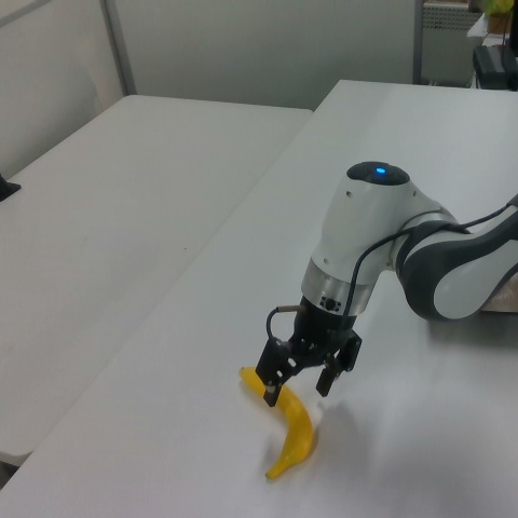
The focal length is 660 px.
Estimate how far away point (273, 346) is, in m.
0.83
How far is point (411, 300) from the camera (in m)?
0.73
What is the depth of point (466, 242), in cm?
70.7
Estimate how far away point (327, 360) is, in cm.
86.9
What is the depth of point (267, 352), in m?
0.83
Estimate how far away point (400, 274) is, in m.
0.76
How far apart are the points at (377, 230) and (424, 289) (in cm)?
8.8
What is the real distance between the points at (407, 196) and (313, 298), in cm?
16.6
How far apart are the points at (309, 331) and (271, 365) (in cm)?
6.4
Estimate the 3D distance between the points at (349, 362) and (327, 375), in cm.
3.7
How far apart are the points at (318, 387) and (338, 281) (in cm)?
22.8
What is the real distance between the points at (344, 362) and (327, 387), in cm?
4.3
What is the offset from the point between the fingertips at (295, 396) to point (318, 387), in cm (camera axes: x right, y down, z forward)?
3.3, -0.7, 2.7
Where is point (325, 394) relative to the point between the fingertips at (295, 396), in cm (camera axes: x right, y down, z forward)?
4.2, 0.0, 1.6
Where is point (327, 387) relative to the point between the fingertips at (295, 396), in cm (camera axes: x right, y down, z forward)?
4.5, -1.0, 1.0
